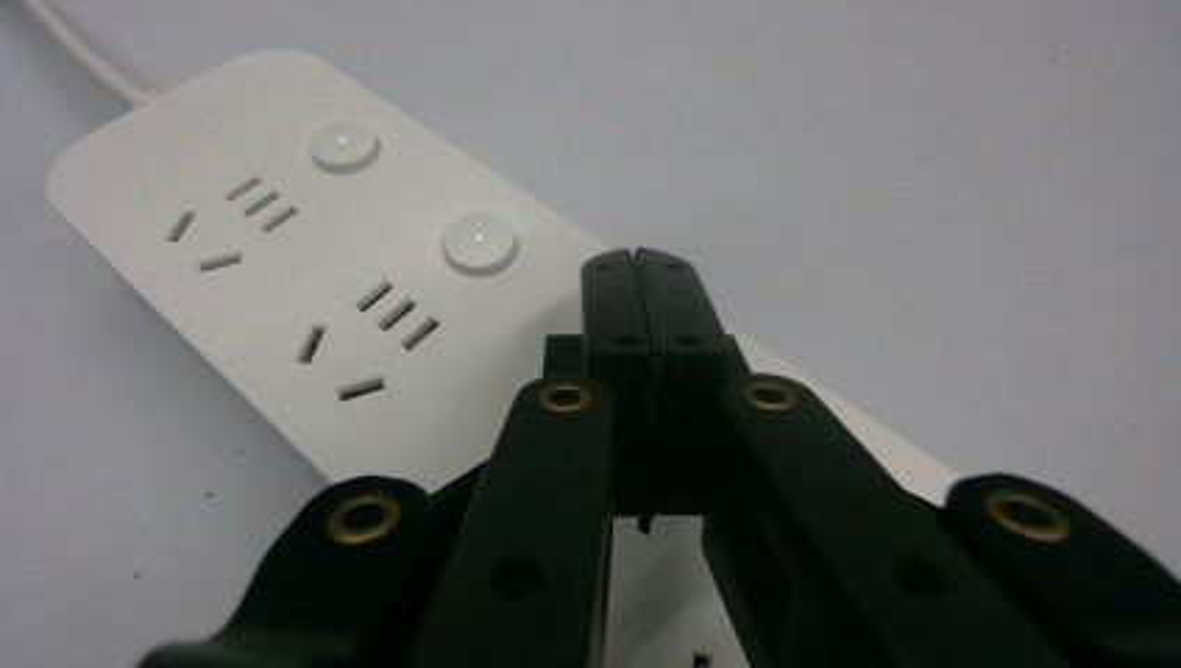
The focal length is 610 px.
the power strip at pixel (357, 271) camera depth (centimetres) = 12
the round switch at pixel (346, 146) range from camera (centimetres) = 13
